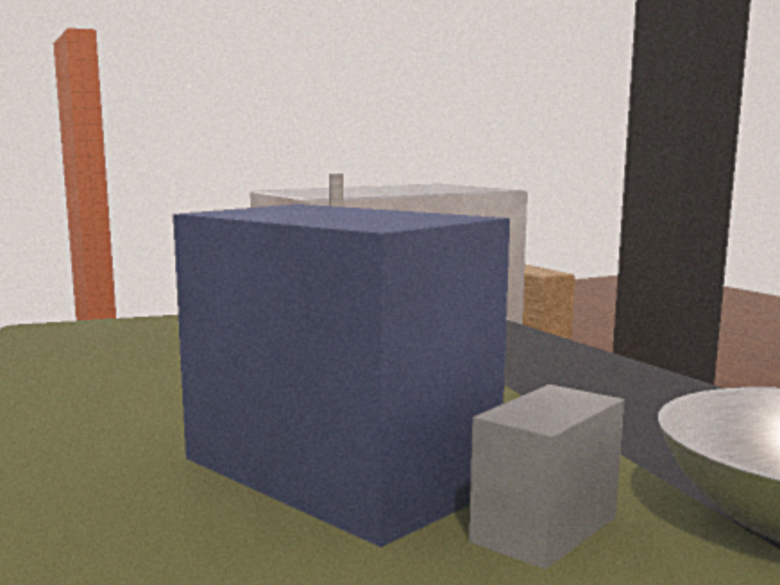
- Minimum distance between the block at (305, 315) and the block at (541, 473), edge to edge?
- approximately 1.5 cm
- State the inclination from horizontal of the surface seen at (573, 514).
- approximately 90 deg
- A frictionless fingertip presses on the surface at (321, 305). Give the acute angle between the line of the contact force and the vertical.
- approximately 90 deg
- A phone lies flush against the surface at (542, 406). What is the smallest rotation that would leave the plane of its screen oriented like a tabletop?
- approximately 0 deg
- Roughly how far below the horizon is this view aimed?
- approximately 10 deg
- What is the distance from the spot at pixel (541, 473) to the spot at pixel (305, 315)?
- approximately 9.5 cm
